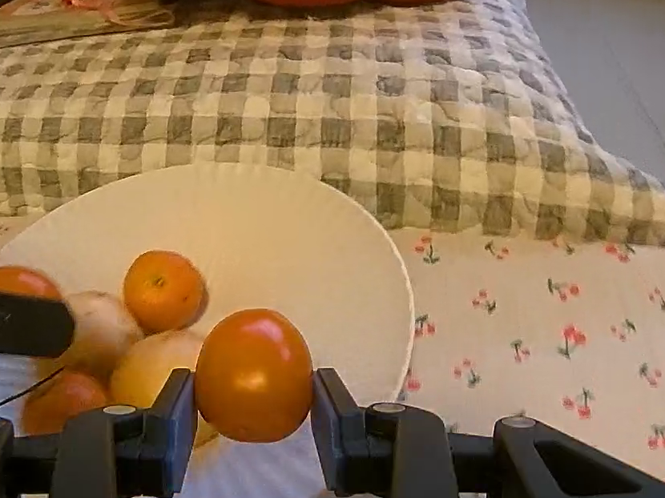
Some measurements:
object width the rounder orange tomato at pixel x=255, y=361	1.1 inches
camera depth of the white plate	11.4 inches
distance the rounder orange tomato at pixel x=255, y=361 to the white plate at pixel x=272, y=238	6.2 inches
